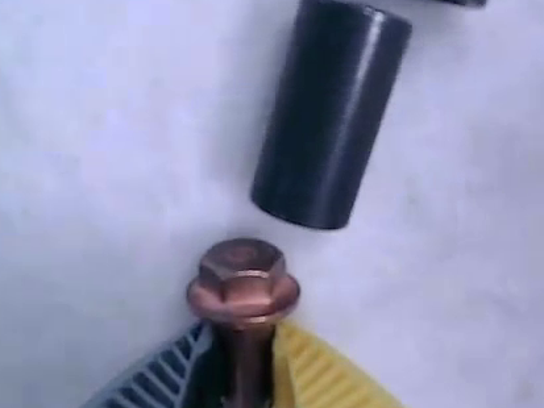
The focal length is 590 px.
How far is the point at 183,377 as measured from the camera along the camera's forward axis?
0.102m

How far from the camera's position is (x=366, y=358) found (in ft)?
0.388

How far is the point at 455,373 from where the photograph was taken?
4.65 inches

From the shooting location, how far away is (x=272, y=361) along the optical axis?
111 mm

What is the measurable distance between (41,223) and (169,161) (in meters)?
0.028

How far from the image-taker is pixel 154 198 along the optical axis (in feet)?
0.369

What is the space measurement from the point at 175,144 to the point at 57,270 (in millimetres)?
35

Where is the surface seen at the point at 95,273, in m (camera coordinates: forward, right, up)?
(0.117, -0.035, -0.014)

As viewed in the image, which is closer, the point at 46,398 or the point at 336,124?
the point at 336,124

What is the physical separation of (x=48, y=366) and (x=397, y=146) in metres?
0.084

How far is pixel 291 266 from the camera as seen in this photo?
11.4 centimetres

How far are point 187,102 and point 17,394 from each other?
7.2cm

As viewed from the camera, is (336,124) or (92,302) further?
(92,302)

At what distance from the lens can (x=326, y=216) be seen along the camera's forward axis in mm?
96

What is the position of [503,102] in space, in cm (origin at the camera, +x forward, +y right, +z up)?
(10.5, 4.1, 1.8)

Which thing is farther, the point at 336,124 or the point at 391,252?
the point at 391,252

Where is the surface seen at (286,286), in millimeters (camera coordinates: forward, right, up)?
(107, 3, -15)

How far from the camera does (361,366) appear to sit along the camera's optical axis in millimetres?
119

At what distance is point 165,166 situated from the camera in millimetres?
111

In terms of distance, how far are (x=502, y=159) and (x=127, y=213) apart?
70mm
